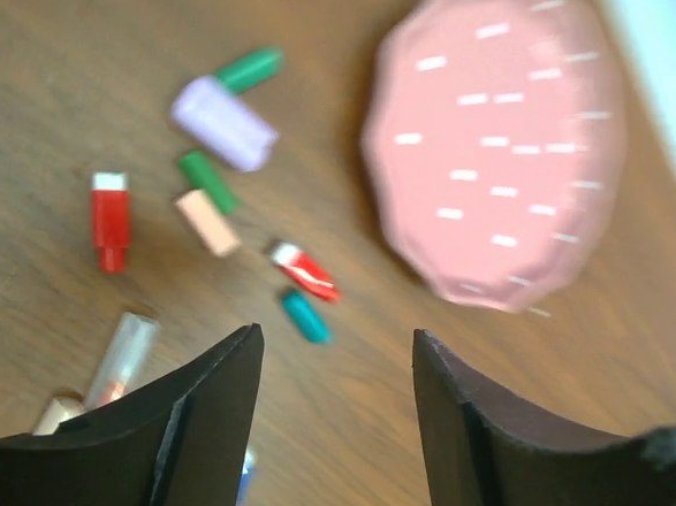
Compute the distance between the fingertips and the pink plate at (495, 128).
Approximately 19.2cm

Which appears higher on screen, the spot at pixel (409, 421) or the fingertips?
The fingertips

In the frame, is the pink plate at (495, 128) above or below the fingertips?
Above

